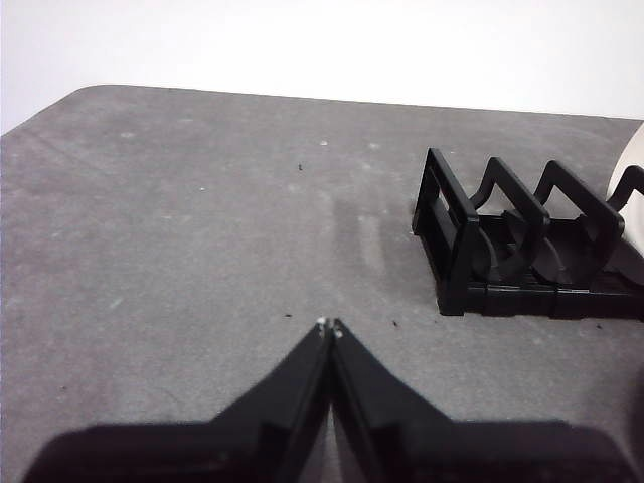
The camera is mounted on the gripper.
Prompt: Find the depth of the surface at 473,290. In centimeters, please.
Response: About 31.9 cm.

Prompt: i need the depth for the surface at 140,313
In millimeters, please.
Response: About 300 mm.

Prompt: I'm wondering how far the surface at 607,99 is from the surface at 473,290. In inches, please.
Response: About 25.6 in.

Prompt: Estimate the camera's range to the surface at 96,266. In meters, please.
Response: About 0.337 m.

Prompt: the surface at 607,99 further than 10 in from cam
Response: Yes.

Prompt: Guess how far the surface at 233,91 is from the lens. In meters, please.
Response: About 0.748 m.

